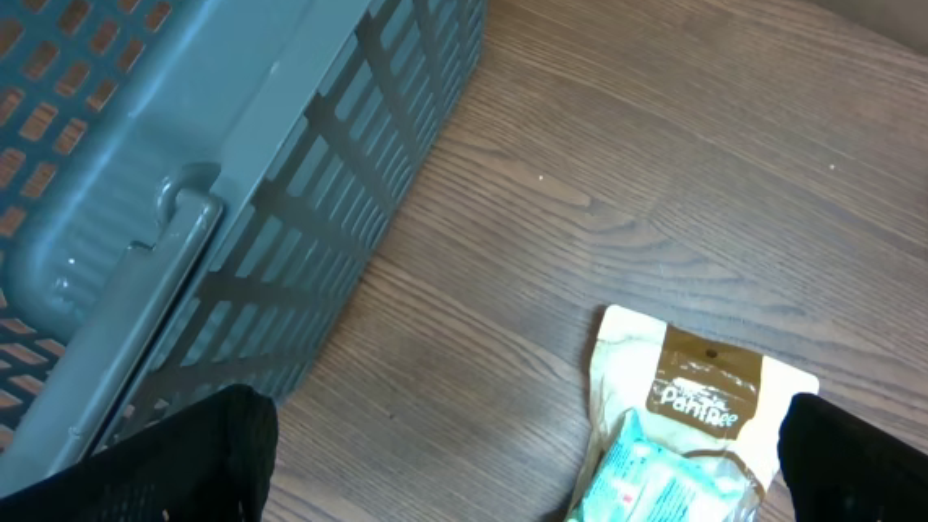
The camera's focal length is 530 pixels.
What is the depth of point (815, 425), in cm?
8.5
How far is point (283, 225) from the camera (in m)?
0.230
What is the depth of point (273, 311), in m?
0.267
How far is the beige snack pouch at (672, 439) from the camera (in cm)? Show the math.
Actual span ≈ 12.9 cm
Edge pixels: (590, 411), (774, 474)
Span in pixels = √((774 - 590)² + (474 - 411)²) = 194 px
Distance from the camera = focal length × actual span / span in pixels = 530 × 12.9 / 194 = 35.2 cm
